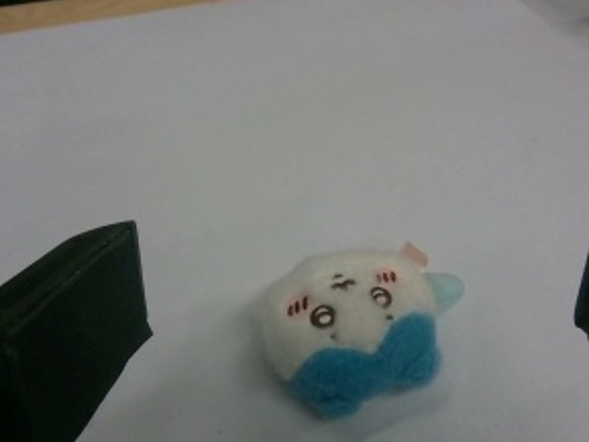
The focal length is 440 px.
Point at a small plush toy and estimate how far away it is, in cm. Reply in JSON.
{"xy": [351, 308], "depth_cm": 14.7}
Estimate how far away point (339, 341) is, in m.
0.14
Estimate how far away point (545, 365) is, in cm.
17.3
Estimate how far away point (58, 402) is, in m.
0.06
